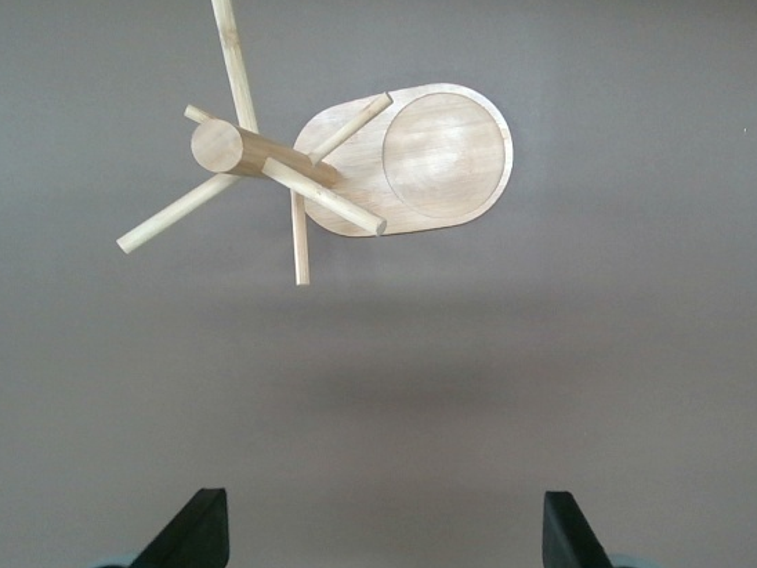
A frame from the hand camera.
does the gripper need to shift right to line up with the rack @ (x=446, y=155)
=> yes
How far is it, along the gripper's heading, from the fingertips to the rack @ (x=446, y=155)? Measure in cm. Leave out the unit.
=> 37.1
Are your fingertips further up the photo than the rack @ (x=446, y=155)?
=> no
